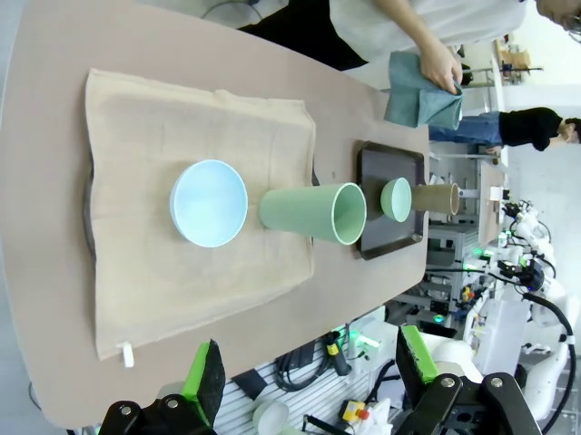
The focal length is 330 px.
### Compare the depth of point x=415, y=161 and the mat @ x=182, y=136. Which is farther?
Point x=415, y=161.

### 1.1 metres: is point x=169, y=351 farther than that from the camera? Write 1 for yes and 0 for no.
0

